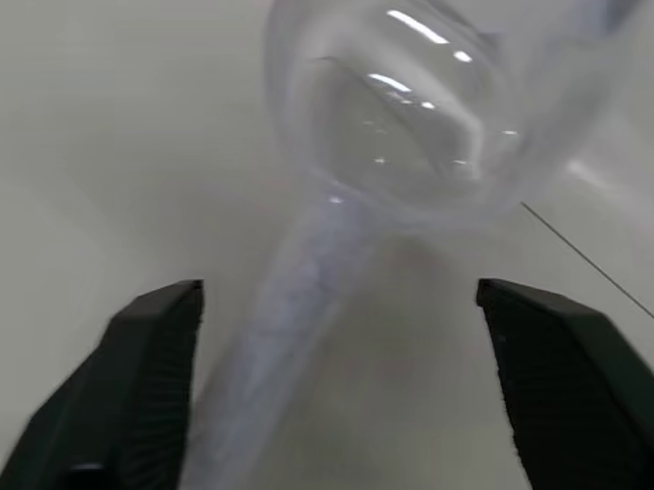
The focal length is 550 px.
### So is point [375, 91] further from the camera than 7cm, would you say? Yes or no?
yes

